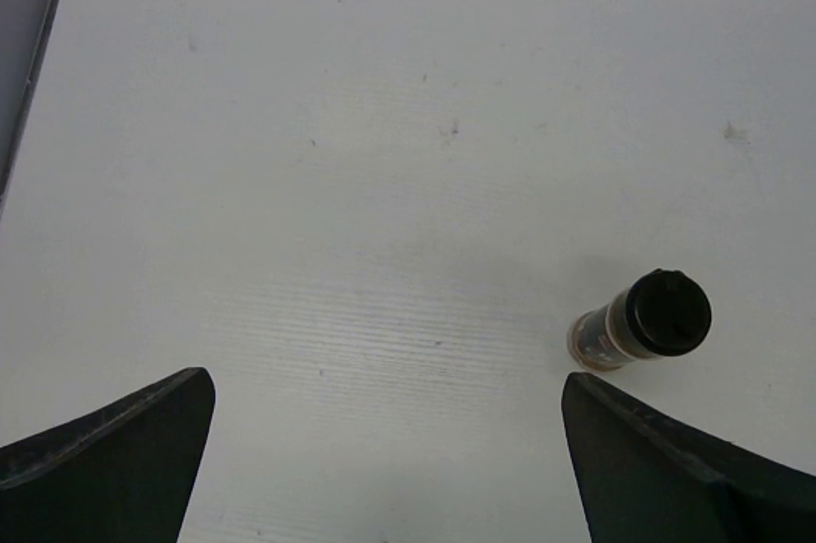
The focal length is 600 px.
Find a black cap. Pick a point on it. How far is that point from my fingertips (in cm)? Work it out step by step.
Where the fingertips would meet: at (387, 383), depth ≈ 14.9 cm
Black cap: at (666, 307), depth ≈ 27.3 cm
Ahead = object depth - fingertip depth = 27.3 - 14.9 = 12.4 cm
Right of the fingertips ≈ 12.4 cm
Down from the fingertips ≈ -2.1 cm
Straight-line distance = sqrt(ahead^2 + right^2 + down^2) = sqrt(12.4^2 + 12.4^2 + (-2.1)^2) = 17.7 cm
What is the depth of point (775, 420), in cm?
36.8
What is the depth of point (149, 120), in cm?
39.5
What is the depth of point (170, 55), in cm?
40.4
